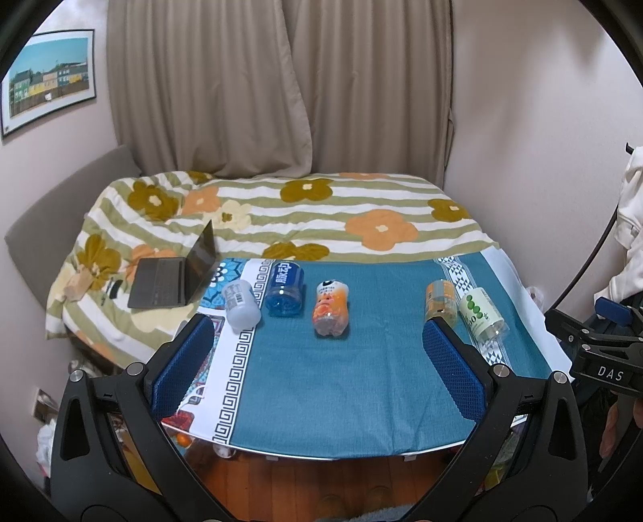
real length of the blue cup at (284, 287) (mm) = 101
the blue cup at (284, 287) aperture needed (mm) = 61
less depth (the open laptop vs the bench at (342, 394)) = bench
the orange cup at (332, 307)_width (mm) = 54
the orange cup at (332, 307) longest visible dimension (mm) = 94
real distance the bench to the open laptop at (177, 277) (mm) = 725
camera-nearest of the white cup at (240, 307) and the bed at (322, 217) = white cup
